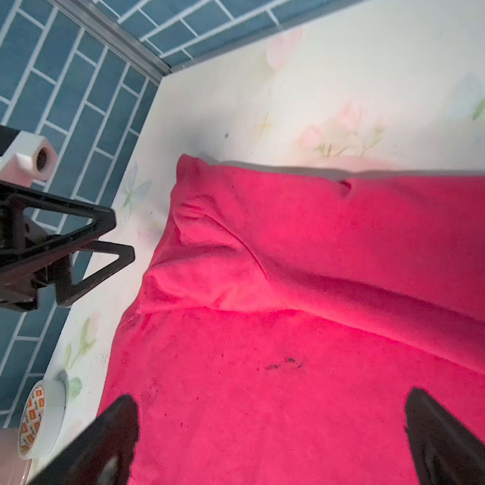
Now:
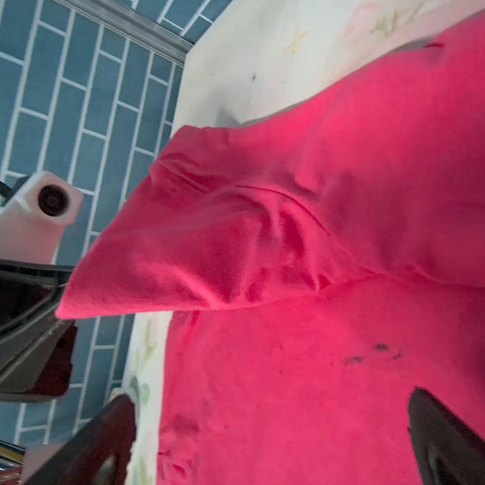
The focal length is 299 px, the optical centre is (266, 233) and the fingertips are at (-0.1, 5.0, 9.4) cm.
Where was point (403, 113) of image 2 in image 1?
[324, 219]
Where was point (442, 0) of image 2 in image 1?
[355, 152]
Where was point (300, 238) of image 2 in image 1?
[246, 274]
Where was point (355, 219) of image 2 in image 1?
[284, 271]
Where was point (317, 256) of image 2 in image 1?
[256, 291]
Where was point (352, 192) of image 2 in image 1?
[285, 253]
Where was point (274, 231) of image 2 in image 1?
[229, 265]
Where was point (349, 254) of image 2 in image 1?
[277, 294]
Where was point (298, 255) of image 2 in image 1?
[246, 292]
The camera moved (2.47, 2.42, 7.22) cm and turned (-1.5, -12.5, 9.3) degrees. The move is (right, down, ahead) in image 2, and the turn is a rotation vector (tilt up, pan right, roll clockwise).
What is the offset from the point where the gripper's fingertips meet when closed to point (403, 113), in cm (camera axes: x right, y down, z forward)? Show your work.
In image 1: (324, 219)
Lens distortion: small
With the camera's turn undone = (324, 219) rotated by (1.5, 12.5, -9.3) degrees = (392, 194)
Parallax in y = 194 − 113 = 81 px
Pixels from centre = 194 − 233 = -39 px
Depth = (focal length × move down − pixels from centre × move ahead) / parallax = (299 × 2.42 − (-39) × 7.22) / 81 = (723.58 − (-281.58)) / 81 = 1005.16 / 81 = 12.4 cm
Right of the camera ≈ 5.7 cm
Down from the camera ≈ -4.7 cm
Offset = (right, down, depth) − fingertips = (5.7, -4.7, 12.4) − (-0.1, 5.0, 9.4) = (5.8, -9.7, 3.0) cm
Is that point where the fingertips would close? no
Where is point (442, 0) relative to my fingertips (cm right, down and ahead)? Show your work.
In image 1: (355, 152)
Lens distortion: small
With the camera's turn undone = (355, 152) rotated by (1.5, 12.5, -9.3) degrees = (416, 115)
Parallax in y = 115 − 0 = 115 px
Pixels from centre = 115 − 233 = -118 px
Depth = (focal length × move down − pixels from centre × move ahead) / parallax = (299 × 2.42 − (-118) × 7.22) / 115 = (723.58 − (-851.96)) / 115 = 1575.54 / 115 = 13.7 cm
Right of the camera ≈ 8.1 cm
Down from the camera ≈ -10.1 cm
Offset = (right, down, depth) − fingertips = (8.1, -10.1, 13.7) − (-0.1, 5.0, 9.4) = (8.2, -15.1, 4.3) cm
Is that point where the fingertips would close? no
